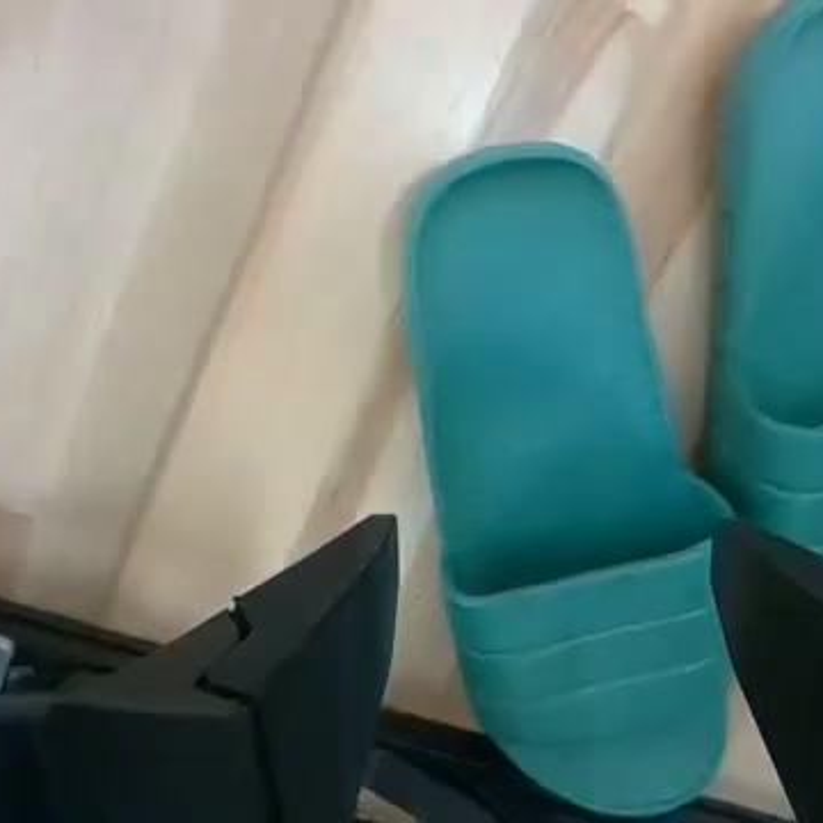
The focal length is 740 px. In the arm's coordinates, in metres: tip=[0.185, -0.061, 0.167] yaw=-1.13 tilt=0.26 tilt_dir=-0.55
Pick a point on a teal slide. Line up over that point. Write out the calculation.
Teal slide: pixel (579, 513)
Spot straight below the gripper: (428, 387)
Offset right in the picture ≈ 0.054 m
Offset up in the picture ≈ -0.049 m
Picture right, in the arm's axes = (cos(yaw), sin(yaw)) = (cos(-1.13), sin(-1.13)) = (0.427, -0.904)
Picture up, in the arm's axes = (-sin(yaw), cos(yaw)) = (0.904, 0.427)
Move = offset right × picture right + offset up × picture up = 0.054 × (0.427, -0.904) + (-0.049) × (0.904, 0.427) = (-0.021, -0.070) m
New position = tip + move = (0.185, -0.061) + (-0.021, -0.070) = (0.164, -0.131) m
Length of the move = √((-0.021)² + (-0.070)²) = 0.073 m
Lined up before the move (within 0.02 m)? 0.073 ≥ 0.02, so no
